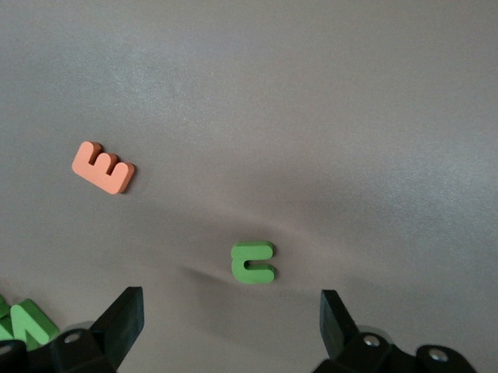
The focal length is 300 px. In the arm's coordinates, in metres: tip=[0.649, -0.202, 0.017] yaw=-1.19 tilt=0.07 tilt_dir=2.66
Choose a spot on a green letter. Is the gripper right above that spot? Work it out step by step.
Green letter: at (240, 265)
Spot straight below the gripper: (236, 285)
Offset right in the picture ≈ 0.003 m
Offset up in the picture ≈ 0.016 m
Picture right, in the arm's axes = (cos(yaw), sin(yaw)) = (cos(-1.19), sin(-1.19)) = (0.372, -0.928)
Picture up, in the arm's axes = (-sin(yaw), cos(yaw)) = (0.928, 0.372)
Move = offset right * picture right + offset up * picture up = 0.003 * (0.372, -0.928) + 0.016 * (0.928, 0.372) = (0.016, 0.003) m
Target = tip + move = (0.649, -0.202) + (0.016, 0.003) = (0.665, -0.199) m
Distance to move = sqrt(0.016^2 + 0.003^2) = 0.016 m
Lined up (within 0.02 m)? 0.016 < 0.02, so yes
